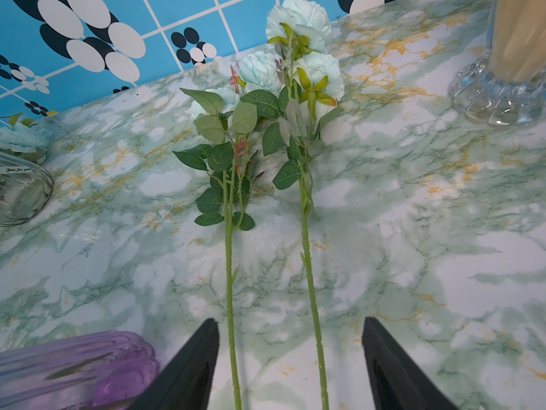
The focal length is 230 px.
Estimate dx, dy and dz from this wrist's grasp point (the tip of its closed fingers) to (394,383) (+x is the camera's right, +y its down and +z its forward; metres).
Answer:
(0.031, 0.002, -0.027)

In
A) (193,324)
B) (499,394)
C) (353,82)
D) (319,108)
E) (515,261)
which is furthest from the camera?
(353,82)

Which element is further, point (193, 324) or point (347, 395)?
point (193, 324)

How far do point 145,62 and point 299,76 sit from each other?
34.9 centimetres

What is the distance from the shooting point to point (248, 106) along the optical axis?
0.267m

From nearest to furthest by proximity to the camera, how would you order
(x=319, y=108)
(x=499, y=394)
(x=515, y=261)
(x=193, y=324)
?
(x=499, y=394) → (x=515, y=261) → (x=193, y=324) → (x=319, y=108)

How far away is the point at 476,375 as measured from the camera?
156 millimetres

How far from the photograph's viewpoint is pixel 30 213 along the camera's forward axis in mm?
386

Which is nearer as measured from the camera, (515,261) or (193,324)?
(515,261)

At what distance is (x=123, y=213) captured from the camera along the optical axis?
12.91 inches

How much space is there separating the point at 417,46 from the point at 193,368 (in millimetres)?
410

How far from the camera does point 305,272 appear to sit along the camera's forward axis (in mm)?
222

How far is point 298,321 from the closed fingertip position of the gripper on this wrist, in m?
0.121

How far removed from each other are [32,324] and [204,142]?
292 millimetres

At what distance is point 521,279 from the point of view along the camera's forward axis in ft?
0.557

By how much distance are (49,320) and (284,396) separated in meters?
0.291

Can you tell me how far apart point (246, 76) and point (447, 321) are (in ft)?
1.017

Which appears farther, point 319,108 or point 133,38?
point 133,38

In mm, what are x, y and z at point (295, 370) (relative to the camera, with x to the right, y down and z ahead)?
(19, 128, 191)

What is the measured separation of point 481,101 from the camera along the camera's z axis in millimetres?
234

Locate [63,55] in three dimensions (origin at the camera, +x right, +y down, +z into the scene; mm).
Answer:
(-388, -259, 439)

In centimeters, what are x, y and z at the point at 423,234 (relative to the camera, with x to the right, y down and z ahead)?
(13.9, 2.5, 20.4)

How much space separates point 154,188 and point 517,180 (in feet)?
1.360

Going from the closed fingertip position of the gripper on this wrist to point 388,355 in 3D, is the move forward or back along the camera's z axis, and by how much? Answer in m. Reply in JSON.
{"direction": "back", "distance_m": 0.023}

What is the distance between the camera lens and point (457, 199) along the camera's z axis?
0.681 ft

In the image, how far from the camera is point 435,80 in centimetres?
27.1

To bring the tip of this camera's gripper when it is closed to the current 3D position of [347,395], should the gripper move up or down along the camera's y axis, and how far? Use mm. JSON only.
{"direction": "down", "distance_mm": 86}
